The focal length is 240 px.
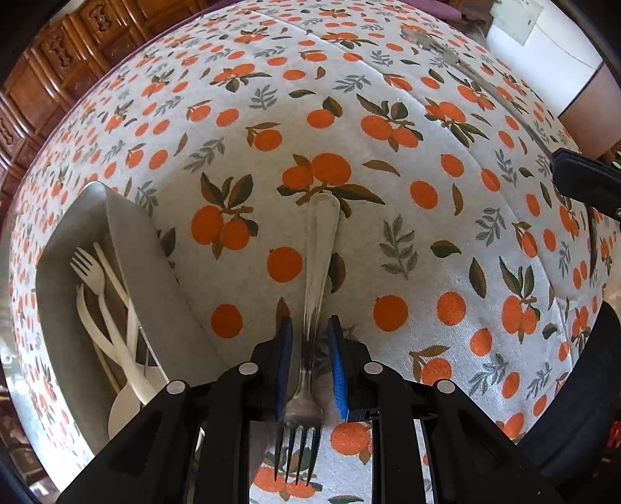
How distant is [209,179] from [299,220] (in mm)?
75

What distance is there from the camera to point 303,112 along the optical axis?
160mm

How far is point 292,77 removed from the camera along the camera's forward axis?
170mm

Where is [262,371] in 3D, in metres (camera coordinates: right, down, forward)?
(-0.017, 0.039, 0.079)

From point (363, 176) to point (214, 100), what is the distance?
15.9 centimetres

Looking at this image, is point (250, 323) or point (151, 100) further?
point (151, 100)

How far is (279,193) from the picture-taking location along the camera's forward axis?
0.147m

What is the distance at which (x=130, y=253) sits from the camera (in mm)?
101

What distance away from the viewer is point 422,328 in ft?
0.414

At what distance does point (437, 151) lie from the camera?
0.148m

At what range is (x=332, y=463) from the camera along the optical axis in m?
0.113

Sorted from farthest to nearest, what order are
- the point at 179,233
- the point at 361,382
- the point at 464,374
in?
1. the point at 179,233
2. the point at 464,374
3. the point at 361,382

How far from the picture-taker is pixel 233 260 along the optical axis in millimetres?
141

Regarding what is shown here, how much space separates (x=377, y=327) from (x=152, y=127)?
0.268 meters

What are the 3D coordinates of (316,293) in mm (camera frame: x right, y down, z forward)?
(3, 16, 133)

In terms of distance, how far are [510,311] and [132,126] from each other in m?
0.394

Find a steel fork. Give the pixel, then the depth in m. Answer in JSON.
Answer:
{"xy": [316, 279], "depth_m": 0.134}

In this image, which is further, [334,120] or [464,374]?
[334,120]
